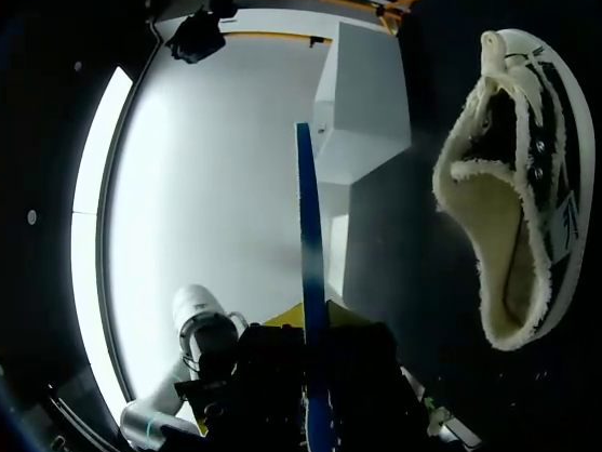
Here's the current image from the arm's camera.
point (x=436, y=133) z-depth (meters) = 0.27
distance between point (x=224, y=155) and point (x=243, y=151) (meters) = 0.15
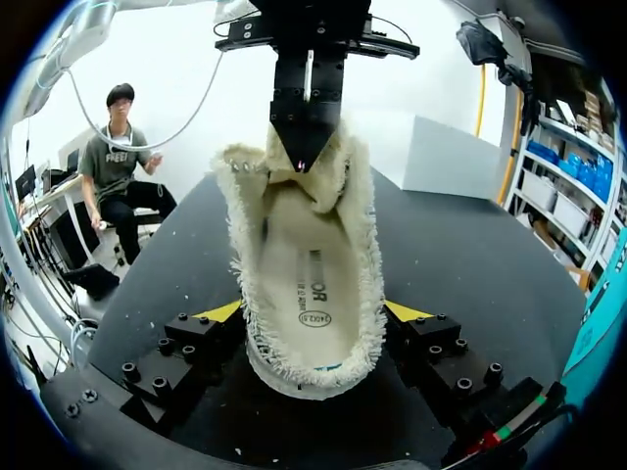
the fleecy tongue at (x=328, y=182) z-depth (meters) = 0.15
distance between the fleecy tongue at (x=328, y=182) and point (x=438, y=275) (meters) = 0.13
